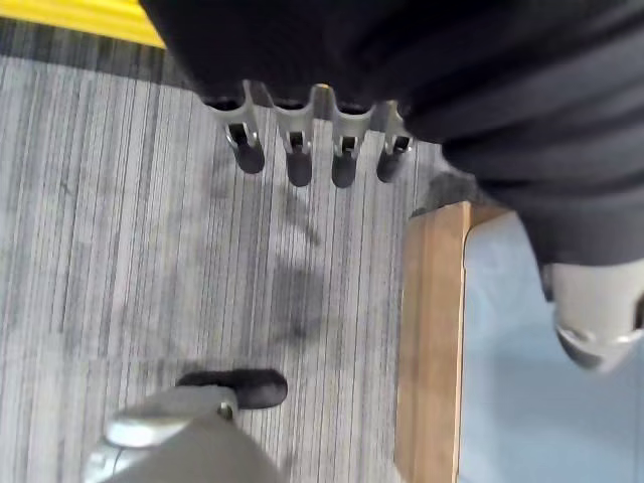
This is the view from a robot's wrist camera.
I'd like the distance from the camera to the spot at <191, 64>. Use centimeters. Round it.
7 centimeters
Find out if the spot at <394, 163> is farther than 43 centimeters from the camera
no
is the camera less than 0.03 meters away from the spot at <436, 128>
no
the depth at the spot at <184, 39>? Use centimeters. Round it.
6 centimeters
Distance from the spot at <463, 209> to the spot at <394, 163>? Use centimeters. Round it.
38 centimeters
